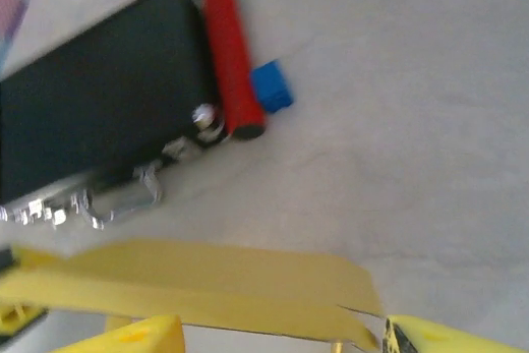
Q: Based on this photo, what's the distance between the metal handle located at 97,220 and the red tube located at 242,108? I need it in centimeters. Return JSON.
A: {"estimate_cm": 22.7}
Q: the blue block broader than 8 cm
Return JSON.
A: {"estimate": false}
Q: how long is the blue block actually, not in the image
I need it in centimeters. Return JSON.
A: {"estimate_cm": 4.8}
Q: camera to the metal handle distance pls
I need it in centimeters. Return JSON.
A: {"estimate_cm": 47.8}
